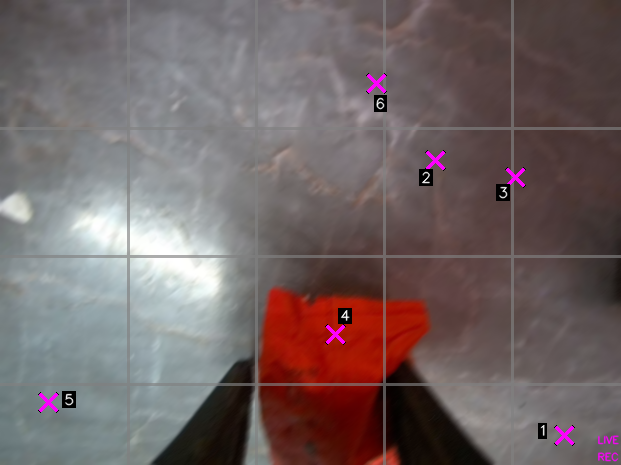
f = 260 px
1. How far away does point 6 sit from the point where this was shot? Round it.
3 in.
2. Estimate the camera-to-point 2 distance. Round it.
3 in.
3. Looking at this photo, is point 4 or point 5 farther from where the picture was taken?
Point 5.
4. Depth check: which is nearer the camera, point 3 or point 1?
Point 3.
